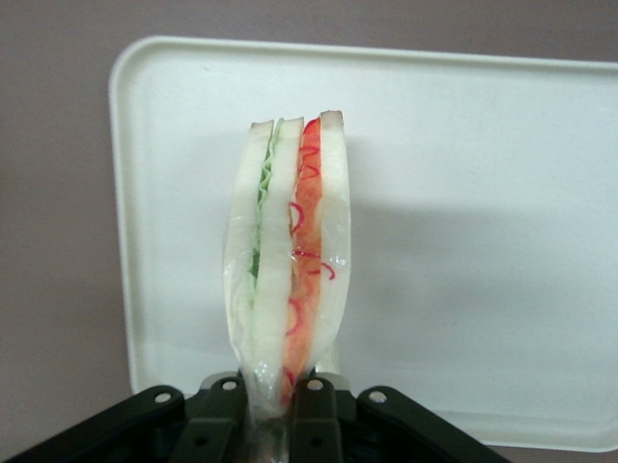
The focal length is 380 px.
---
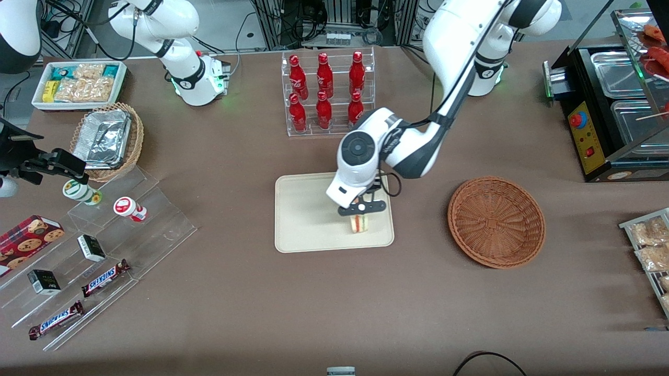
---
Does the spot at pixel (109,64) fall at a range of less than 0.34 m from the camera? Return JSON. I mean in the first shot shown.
{"result": true}
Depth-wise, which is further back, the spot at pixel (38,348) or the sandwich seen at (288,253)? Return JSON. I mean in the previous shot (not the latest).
{"result": "spot at pixel (38,348)"}
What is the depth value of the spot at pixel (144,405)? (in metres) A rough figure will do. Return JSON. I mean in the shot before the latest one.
{"result_m": 0.11}
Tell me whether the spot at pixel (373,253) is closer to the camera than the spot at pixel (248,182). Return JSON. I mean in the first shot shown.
{"result": false}
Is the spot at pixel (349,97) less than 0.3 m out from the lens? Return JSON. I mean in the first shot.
{"result": true}
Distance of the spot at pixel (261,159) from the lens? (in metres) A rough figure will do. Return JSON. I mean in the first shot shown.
{"result_m": 0.17}
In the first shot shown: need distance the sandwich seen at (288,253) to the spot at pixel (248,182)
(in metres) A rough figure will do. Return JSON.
{"result_m": 0.04}
